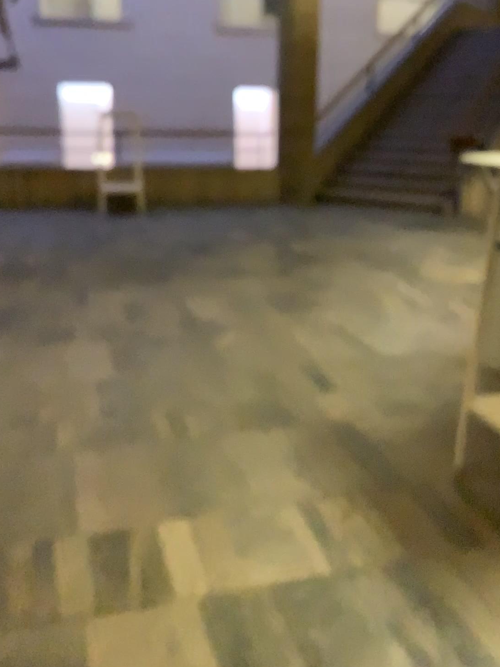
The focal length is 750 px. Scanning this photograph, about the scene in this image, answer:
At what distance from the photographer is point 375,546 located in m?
2.42

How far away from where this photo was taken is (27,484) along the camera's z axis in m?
2.79

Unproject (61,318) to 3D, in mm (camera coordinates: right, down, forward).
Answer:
(-1172, -94, 4729)

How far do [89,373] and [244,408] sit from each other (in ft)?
2.91

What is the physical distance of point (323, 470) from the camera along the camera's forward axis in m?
2.91

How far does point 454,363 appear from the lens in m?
4.09

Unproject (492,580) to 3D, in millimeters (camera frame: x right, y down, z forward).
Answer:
(719, 731, 2249)

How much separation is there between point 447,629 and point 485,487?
0.82 metres

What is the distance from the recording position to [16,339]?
172 inches

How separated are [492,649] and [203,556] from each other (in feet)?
2.87

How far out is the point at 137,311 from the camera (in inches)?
191

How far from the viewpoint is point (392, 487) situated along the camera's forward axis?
9.12ft

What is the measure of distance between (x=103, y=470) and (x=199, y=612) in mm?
922

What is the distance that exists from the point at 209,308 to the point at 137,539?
2.63 metres

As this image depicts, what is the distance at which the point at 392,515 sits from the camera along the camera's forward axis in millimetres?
2595

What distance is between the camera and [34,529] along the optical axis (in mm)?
2511

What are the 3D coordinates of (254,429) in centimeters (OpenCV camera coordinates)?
(2, 41, 327)
